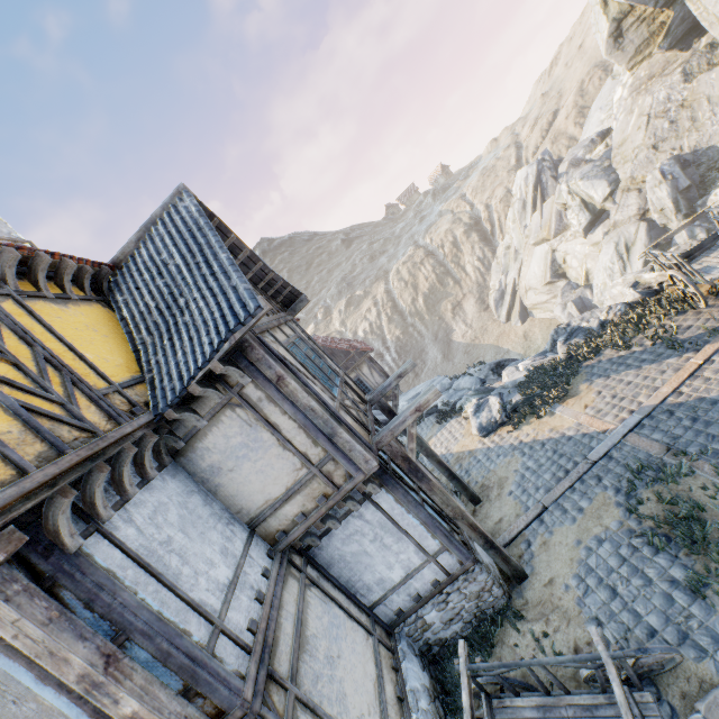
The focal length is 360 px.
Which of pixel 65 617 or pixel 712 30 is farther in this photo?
pixel 712 30

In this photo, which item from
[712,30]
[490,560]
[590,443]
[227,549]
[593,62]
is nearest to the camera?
[227,549]

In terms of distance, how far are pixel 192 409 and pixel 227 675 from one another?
337 centimetres

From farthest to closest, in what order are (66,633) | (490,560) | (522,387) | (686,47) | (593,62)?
(593,62) → (686,47) → (522,387) → (490,560) → (66,633)

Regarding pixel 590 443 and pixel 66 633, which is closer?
pixel 66 633

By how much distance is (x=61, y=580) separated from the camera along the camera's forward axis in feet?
11.1

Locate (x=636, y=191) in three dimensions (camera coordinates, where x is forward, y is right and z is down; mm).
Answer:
(26078, 20088, -12183)

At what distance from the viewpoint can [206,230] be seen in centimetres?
633

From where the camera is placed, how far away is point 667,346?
8742mm

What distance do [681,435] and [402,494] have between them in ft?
18.0

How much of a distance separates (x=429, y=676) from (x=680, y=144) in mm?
32517

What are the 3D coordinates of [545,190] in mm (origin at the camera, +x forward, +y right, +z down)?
(35406, 18312, -16652)

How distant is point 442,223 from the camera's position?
208 ft

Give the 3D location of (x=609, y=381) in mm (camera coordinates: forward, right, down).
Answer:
(9453, 6573, 576)

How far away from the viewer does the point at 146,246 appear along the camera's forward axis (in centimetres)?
695

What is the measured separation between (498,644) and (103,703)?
20.1 feet

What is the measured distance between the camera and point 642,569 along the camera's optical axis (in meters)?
5.72

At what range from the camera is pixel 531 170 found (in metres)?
36.7

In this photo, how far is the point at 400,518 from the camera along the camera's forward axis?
6.71 metres

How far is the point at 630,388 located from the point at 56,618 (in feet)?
35.9

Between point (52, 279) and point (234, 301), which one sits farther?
point (52, 279)

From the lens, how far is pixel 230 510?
5.99 metres

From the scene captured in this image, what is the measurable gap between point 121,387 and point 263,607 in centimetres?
363
